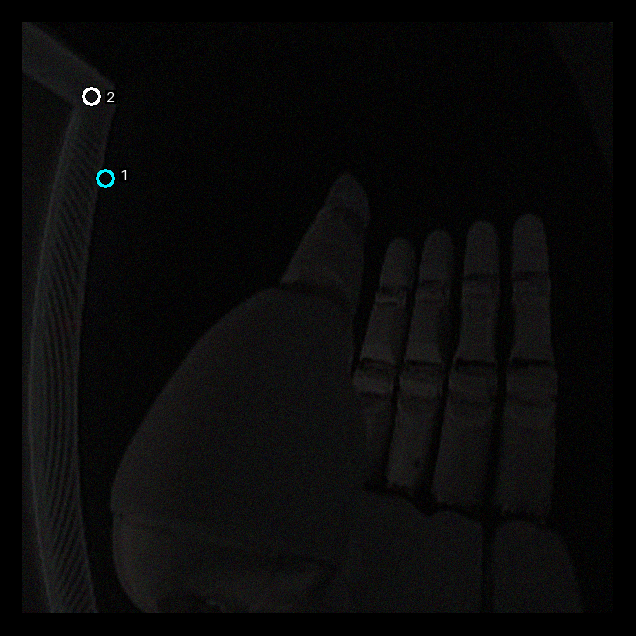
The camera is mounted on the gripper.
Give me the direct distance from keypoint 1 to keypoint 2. roughly 43.4 centimeters
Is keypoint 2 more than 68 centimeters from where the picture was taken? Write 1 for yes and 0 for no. 1
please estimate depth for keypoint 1 roughly 131.5 centimeters
